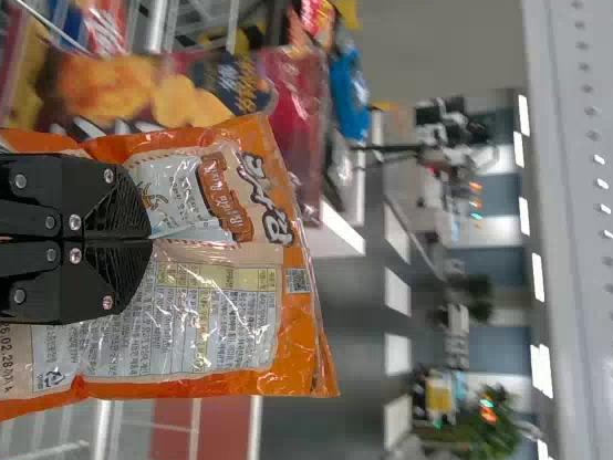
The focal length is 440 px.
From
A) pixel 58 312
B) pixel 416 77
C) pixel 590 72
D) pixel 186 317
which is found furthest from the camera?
pixel 416 77

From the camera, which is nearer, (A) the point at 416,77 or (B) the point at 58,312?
(B) the point at 58,312

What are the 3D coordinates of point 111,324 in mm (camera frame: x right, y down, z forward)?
(-69, 34, 152)

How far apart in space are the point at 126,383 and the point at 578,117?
0.296m

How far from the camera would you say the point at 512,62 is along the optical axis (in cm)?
202.3

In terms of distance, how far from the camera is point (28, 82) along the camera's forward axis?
0.985 ft

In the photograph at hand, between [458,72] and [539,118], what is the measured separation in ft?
6.681

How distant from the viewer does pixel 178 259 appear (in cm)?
16.8

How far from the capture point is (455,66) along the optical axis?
2.087 metres

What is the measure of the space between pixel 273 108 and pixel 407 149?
2.030m

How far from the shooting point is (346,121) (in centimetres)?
168.9

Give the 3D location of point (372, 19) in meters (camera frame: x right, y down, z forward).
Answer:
(0.287, -0.924, 1.916)

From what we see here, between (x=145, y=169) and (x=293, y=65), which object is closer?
(x=145, y=169)

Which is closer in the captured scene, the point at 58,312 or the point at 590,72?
the point at 58,312

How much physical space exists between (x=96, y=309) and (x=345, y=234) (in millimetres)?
2068

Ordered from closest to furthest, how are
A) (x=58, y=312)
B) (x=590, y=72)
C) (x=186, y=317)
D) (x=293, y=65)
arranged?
(x=58, y=312) < (x=186, y=317) < (x=590, y=72) < (x=293, y=65)

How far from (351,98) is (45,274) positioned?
1634 mm

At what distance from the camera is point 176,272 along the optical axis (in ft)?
0.548

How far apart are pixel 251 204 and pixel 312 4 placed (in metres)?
1.332

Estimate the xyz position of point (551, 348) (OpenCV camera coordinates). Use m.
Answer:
(0.142, 0.069, 0.252)

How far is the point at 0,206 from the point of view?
9.7 cm

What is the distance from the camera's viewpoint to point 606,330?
246 millimetres

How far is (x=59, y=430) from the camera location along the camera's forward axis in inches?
13.12
